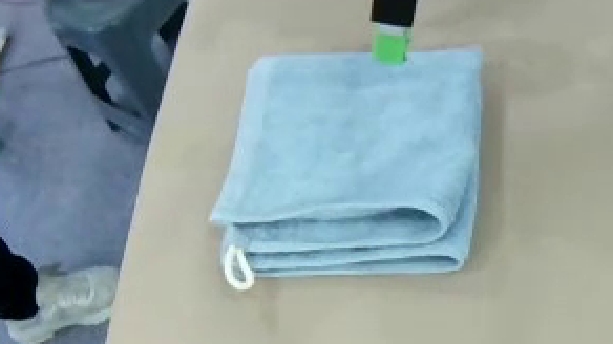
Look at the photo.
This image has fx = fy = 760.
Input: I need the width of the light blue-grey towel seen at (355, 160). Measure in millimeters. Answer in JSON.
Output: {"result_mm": 177}
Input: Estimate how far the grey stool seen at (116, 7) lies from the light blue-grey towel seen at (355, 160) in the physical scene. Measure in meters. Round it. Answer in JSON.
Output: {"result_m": 1.03}
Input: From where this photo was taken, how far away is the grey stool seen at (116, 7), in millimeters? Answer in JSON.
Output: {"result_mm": 1307}
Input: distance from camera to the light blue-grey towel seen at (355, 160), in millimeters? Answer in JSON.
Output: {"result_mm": 530}
